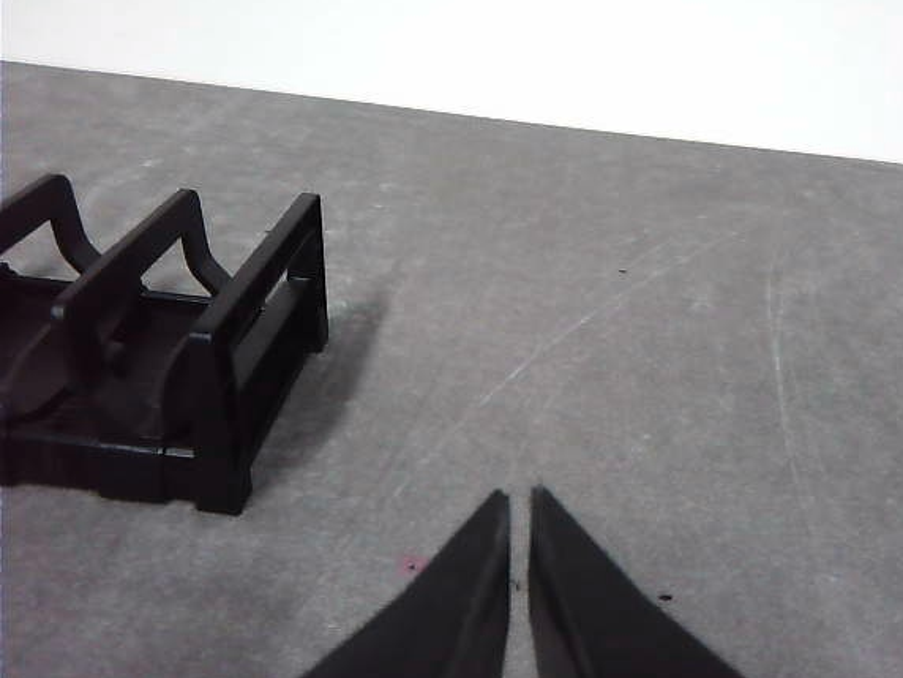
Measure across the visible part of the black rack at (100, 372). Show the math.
True span: about 12.4 cm
Edge pixels: (147, 500), (169, 197)
Span in pixels = sqrt((169 - 147)^2 + (500 - 197)^2) = 304 px
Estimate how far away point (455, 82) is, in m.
0.679
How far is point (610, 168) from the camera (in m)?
0.616
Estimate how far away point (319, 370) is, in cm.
33.9
